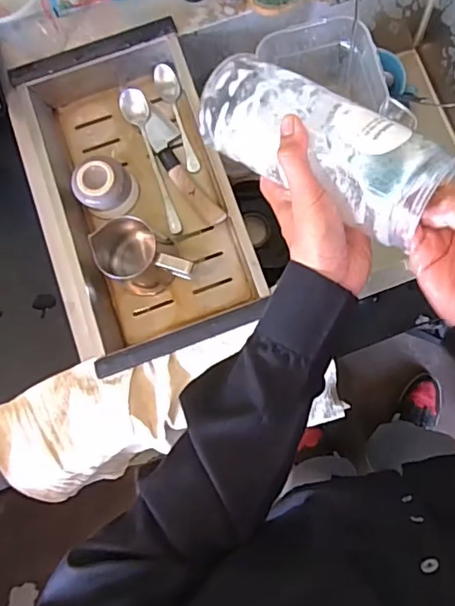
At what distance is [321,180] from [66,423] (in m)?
0.378

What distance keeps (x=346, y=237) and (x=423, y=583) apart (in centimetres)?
24.5

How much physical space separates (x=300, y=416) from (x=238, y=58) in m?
0.305

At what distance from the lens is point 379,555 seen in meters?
0.376

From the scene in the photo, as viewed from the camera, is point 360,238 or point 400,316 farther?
point 400,316

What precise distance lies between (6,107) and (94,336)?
11.55 inches

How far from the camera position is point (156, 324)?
65.6 cm

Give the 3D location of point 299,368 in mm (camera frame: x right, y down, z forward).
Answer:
(55, 48, 398)

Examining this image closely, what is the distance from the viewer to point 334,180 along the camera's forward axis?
395mm

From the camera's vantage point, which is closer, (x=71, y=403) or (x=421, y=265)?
(x=421, y=265)

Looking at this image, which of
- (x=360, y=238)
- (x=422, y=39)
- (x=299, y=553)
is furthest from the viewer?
(x=422, y=39)

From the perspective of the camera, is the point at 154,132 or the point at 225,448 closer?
the point at 225,448

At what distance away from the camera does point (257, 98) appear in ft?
1.386

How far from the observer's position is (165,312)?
2.143 feet

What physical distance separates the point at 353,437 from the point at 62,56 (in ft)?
3.729

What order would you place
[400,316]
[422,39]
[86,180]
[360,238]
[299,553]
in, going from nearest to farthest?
[299,553] → [360,238] → [400,316] → [86,180] → [422,39]

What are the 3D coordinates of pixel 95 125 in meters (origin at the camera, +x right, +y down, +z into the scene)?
(-0.165, -0.230, 0.710)

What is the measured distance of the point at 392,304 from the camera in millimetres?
570

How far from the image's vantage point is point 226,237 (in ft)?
2.148

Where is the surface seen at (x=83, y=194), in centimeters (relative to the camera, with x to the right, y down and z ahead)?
(-16.2, -12.7, 64.5)

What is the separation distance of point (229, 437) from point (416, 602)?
0.154m

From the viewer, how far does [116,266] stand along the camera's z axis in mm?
662

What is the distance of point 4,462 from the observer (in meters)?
0.586
